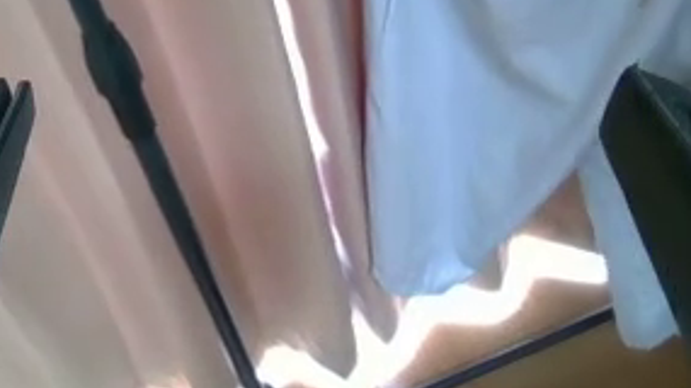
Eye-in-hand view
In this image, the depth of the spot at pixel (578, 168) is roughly 879 millimeters.
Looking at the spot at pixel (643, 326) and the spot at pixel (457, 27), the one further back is the spot at pixel (643, 326).
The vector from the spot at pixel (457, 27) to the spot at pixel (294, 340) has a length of 632 millimeters.
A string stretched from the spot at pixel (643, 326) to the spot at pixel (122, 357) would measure 692 millimeters.
